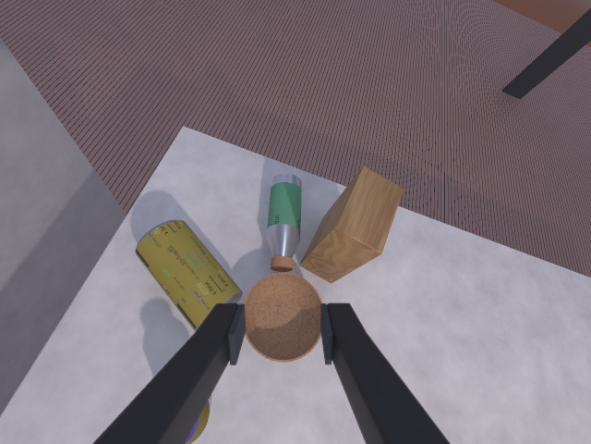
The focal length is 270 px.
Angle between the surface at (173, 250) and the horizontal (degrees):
1 degree
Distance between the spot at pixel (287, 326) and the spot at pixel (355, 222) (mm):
172 mm
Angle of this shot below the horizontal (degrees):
62 degrees
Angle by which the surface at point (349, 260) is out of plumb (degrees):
0 degrees
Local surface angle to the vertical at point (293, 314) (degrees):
90 degrees
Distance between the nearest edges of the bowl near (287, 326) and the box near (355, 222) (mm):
27 mm
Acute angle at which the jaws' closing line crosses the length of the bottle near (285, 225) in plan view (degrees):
88 degrees
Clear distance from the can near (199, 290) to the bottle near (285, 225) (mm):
49 mm
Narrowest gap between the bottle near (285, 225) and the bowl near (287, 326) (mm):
9 mm
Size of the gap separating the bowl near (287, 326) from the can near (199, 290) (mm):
5 mm
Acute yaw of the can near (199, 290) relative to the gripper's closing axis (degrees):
47 degrees
